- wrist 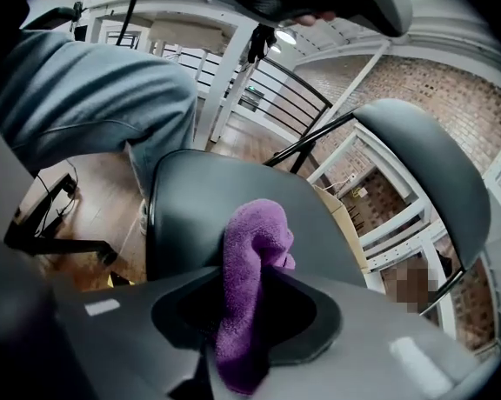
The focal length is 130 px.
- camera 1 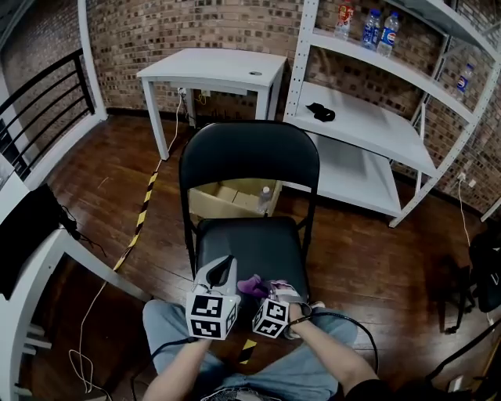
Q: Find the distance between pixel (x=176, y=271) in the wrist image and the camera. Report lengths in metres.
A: 0.093 meters
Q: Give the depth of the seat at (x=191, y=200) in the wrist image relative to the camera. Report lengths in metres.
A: 0.141 meters
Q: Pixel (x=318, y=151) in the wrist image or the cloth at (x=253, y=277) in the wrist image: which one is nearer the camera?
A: the cloth at (x=253, y=277) in the wrist image
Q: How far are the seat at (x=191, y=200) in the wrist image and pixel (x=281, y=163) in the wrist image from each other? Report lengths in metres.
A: 1.379 meters
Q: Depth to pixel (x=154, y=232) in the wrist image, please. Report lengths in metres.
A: 0.102 meters
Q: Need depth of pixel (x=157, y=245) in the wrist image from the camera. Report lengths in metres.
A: 0.097 meters
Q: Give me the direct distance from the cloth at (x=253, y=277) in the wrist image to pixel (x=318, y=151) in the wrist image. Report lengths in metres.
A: 2.447 meters
